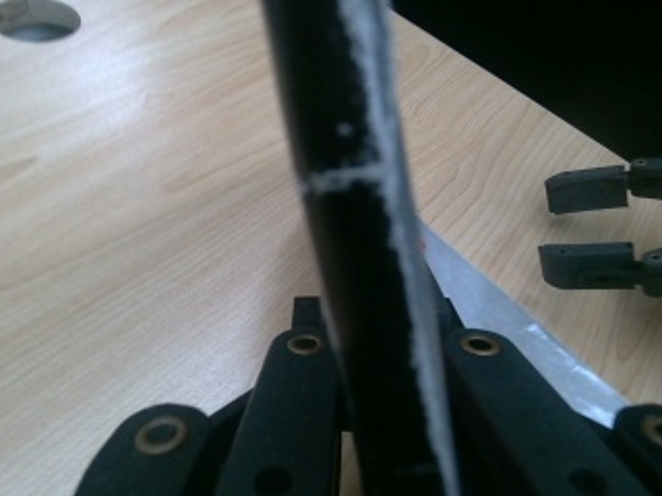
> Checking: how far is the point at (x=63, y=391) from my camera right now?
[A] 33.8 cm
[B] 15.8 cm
B
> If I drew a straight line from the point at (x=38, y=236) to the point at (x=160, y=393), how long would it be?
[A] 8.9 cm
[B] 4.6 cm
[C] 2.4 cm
A
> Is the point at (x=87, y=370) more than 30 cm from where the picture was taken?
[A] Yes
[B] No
B
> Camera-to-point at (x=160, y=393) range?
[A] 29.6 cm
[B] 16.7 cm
B
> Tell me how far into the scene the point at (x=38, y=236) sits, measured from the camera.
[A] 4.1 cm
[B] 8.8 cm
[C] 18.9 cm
C
